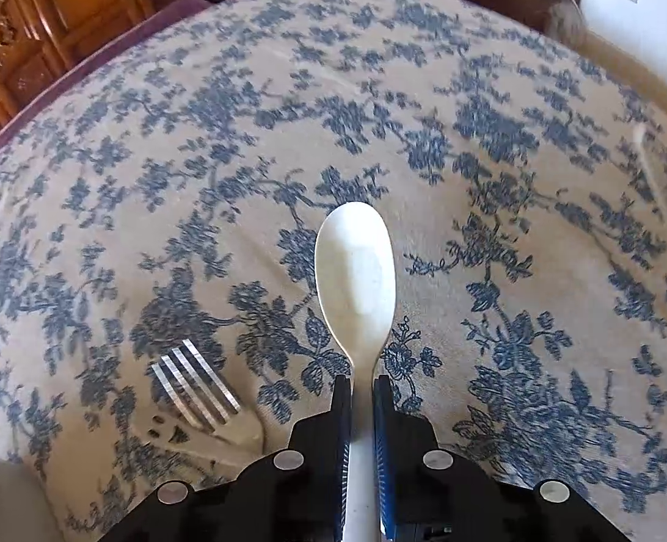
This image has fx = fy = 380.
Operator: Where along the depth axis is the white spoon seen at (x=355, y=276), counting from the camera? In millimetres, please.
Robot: About 146 mm.
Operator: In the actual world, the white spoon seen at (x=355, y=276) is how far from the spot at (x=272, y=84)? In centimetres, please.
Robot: They're about 21.2 cm apart.
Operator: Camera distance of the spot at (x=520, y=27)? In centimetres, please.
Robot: I'd say 30.9 cm.
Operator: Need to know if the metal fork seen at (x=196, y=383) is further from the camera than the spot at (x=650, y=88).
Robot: no
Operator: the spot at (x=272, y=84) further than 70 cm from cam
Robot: no
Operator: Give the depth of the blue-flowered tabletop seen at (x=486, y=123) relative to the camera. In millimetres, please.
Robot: Close to 225 mm.
